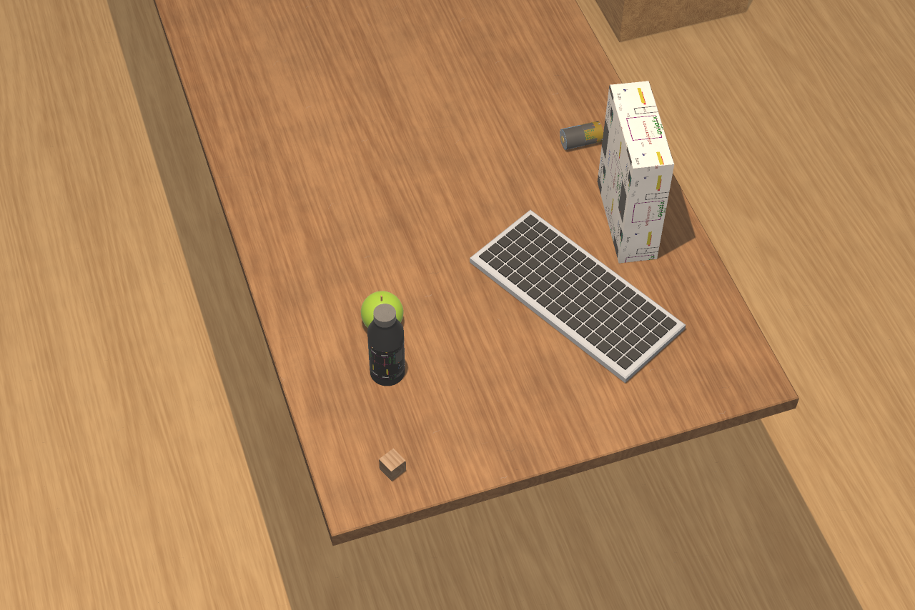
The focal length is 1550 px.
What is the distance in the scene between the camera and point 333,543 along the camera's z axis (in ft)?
6.662

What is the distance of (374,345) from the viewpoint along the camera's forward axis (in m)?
2.080

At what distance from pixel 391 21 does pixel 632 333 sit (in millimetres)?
737

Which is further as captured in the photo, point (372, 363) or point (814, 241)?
point (814, 241)

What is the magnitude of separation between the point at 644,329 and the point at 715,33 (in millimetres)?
1732

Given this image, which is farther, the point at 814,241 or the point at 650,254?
the point at 814,241

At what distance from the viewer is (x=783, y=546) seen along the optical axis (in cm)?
292.3

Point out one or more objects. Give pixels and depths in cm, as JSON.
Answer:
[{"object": "block", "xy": [392, 464], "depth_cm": 204.7}, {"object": "bottle", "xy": [386, 346], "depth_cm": 207.4}]

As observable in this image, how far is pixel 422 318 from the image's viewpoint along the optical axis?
221.9 cm

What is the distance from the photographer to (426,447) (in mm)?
2093

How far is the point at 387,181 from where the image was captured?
2373 millimetres

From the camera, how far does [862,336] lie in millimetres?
3212

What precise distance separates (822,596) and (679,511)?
0.999 ft

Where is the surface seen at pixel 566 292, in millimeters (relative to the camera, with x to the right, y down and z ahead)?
(156, -18, 2228)

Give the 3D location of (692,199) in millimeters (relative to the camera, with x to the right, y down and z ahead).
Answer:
(518, -232, 3428)

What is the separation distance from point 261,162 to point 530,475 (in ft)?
2.231

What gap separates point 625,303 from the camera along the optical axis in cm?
222.1
